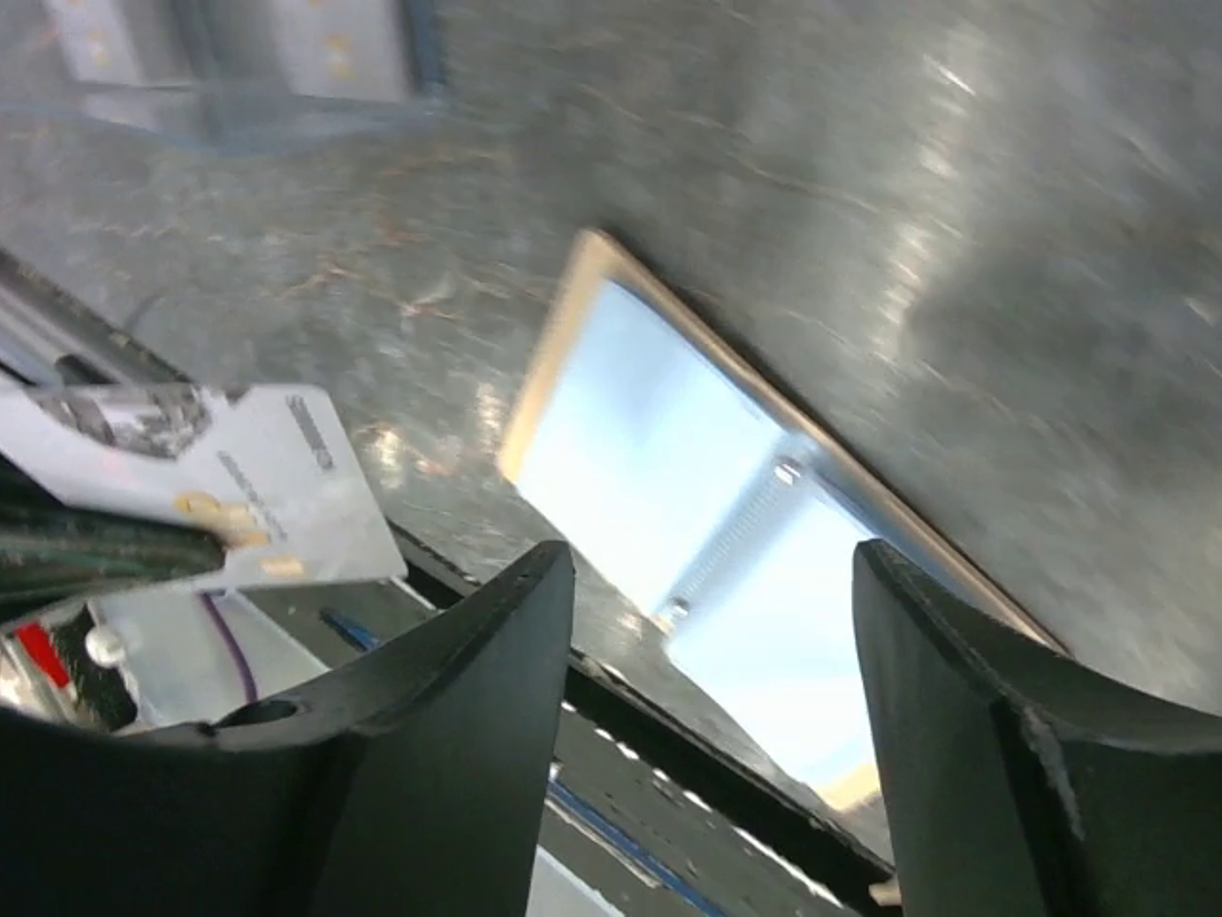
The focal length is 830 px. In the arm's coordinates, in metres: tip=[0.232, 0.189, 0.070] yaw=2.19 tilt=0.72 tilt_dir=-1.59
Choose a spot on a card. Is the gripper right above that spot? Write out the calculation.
Card: pixel (226, 459)
Spot straight below the gripper: (867, 434)
Error right in the picture ≈ -0.073 m
Error up in the picture ≈ 0.018 m, after correcting for the viewing angle (in raw pixels, the point is below the landing spot)
Picture right, in the arm's axes = (cos(yaw), sin(yaw)) = (cos(2.19), sin(2.19)) = (-0.580, 0.814)
Picture up, in the arm's axes = (-sin(yaw), cos(yaw)) = (-0.814, -0.580)
Move = error right · picture right + error up · picture up = -0.073 · (-0.580, 0.814) + 0.018 · (-0.814, -0.580) = (0.028, -0.070) m
Target = tip + move = (0.232, 0.189) + (0.028, -0.070) = (0.260, 0.119) m
Length of the move = √(0.028² + (-0.070)²) = 0.075 m
Lined up (within 0.02 m)? 0.075 ≥ 0.02, so no
